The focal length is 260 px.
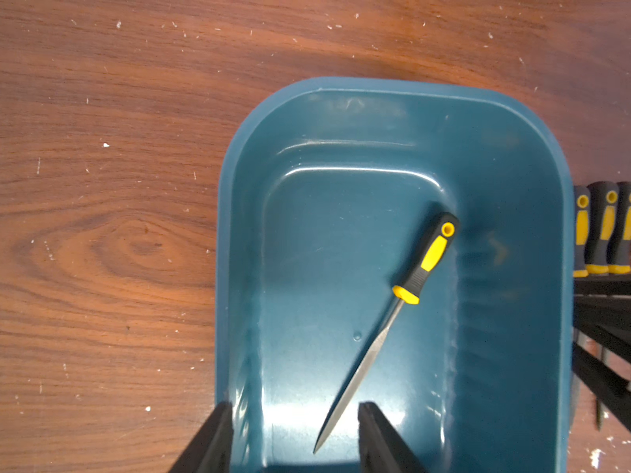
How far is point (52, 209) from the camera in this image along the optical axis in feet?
0.498

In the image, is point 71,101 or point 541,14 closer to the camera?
point 71,101

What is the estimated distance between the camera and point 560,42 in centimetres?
22.8

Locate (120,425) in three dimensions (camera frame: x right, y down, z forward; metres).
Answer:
(-0.125, 0.112, 0.151)

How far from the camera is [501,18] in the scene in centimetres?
22.0

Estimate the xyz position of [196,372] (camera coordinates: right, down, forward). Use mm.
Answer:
(-78, 83, 162)

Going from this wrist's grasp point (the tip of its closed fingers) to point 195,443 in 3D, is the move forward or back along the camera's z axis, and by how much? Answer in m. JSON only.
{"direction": "back", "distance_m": 0.026}

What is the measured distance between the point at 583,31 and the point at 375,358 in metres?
0.278

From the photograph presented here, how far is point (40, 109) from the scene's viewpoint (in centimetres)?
15.5

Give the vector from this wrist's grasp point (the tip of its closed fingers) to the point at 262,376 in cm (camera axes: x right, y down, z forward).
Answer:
(-2.7, 2.9, 7.6)

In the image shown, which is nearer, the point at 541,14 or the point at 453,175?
the point at 453,175

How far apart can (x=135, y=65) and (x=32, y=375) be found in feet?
0.630

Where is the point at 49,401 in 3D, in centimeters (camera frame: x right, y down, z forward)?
(-16.6, 9.6, 14.4)

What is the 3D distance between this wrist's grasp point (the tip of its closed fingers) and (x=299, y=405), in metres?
0.094

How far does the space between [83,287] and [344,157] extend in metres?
0.184

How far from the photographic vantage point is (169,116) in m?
0.169

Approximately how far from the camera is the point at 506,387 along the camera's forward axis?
0.157 meters

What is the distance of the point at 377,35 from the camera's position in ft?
0.657

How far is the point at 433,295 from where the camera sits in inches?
7.62

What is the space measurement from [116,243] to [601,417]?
377mm

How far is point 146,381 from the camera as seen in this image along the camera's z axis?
6.12 inches

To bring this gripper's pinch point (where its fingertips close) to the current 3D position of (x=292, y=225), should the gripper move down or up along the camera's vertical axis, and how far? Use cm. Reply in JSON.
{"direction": "up", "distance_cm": 6.3}

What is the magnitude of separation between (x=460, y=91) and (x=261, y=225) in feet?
0.397

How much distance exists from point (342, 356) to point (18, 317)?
20.5cm
